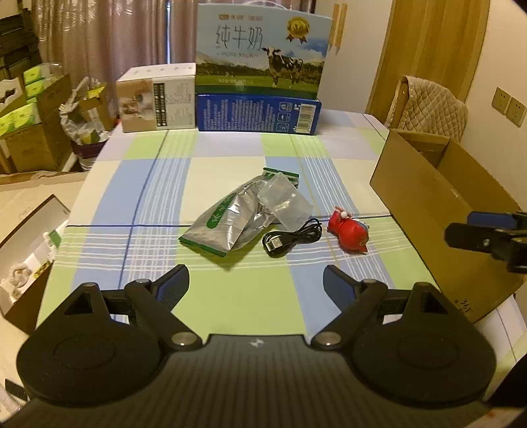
To reach the blue milk carton box at pixel (249, 49), which way would the toy at pixel (352, 232) need to slide across the image, right or left?
left
Would the toy at pixel (352, 232) turn out too wide for fingers spreading to 3 centimeters? Yes or no?
Yes.
Image question: is the blue milk carton box at pixel (249, 49) up or down from the toy at pixel (352, 232)?
up
